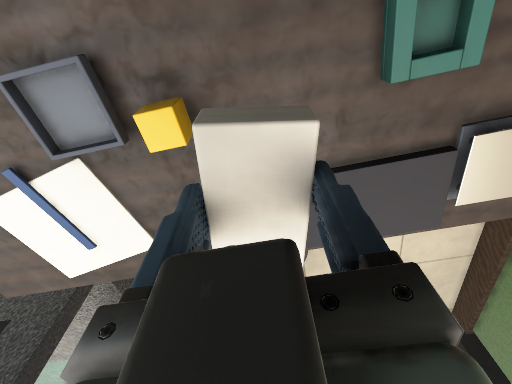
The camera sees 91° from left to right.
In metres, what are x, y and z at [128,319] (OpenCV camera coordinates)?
(-0.036, 0.036, 0.072)

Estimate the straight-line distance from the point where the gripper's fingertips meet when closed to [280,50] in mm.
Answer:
227

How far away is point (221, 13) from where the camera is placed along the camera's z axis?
285 mm

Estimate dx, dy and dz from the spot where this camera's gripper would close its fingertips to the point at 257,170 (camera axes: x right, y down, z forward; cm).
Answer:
(0.0, -1.1, -2.9)

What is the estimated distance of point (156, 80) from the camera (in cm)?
32.2

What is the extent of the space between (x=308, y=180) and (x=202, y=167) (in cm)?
5.5

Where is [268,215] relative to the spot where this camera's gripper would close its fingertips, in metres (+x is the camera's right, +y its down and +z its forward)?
(0.006, 0.014, -0.012)

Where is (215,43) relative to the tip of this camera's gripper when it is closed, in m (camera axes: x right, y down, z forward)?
(-0.049, -0.176, 0.142)

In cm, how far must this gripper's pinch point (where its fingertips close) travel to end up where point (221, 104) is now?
22.1

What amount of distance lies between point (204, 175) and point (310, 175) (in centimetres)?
5.5

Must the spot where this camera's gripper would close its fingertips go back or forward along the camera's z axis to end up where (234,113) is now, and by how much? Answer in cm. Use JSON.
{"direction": "back", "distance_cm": 3.0}

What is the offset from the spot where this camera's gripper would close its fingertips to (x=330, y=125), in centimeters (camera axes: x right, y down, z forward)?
(10.4, -9.4, 19.9)

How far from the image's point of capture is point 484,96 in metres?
0.339

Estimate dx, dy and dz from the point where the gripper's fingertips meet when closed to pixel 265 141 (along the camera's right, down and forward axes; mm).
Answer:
(4, -24, -37)

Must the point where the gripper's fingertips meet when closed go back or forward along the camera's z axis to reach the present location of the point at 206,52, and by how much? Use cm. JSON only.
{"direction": "forward", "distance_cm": 14.7}

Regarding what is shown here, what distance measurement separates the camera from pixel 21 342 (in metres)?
0.638

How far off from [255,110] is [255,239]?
0.248 feet

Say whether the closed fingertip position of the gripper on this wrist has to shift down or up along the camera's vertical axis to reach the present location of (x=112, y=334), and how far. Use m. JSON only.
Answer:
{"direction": "down", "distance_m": 0.039}

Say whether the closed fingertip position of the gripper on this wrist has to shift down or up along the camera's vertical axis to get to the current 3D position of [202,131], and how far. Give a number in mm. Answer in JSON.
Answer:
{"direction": "up", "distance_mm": 28}

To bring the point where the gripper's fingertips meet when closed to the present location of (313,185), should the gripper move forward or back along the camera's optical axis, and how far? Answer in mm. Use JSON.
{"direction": "back", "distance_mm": 18}
